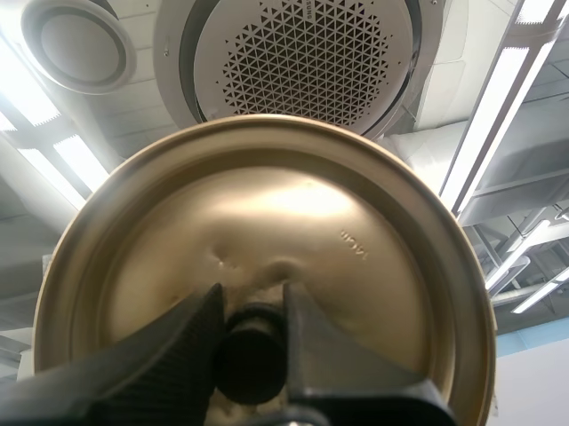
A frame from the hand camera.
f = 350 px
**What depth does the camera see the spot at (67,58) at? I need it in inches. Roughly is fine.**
37 inches.

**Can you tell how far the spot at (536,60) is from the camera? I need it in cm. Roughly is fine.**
111 centimeters.

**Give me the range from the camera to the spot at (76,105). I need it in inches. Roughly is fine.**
52 inches.

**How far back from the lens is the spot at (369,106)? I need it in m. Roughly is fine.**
1.11 meters.

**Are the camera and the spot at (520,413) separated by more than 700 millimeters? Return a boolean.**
False

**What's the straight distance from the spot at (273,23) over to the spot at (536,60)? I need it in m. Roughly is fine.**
0.89 meters.

